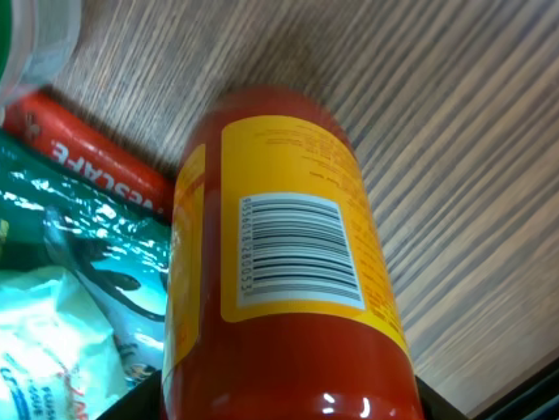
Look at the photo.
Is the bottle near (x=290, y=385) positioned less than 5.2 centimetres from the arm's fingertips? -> Yes
